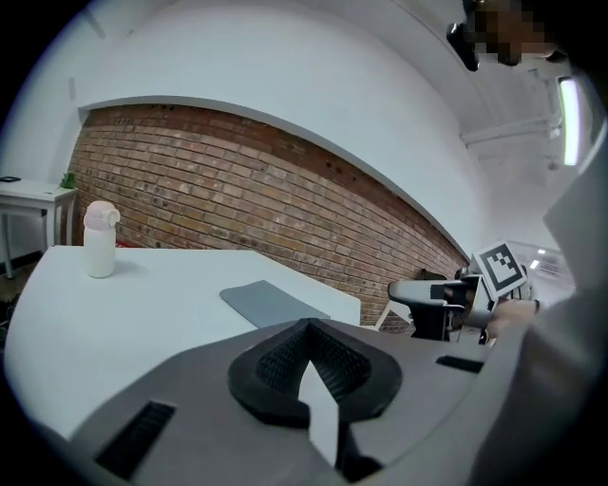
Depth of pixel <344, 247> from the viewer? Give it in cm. 90.8 cm.
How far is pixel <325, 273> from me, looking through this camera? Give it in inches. Close to 35.5 in.
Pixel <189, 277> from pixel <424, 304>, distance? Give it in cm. It's about 45.8 cm.
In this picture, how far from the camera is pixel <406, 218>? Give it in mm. Depth: 1023 mm.
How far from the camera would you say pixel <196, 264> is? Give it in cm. 36.5 cm or so.
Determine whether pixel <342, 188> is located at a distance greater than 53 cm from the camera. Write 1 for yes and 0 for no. 1
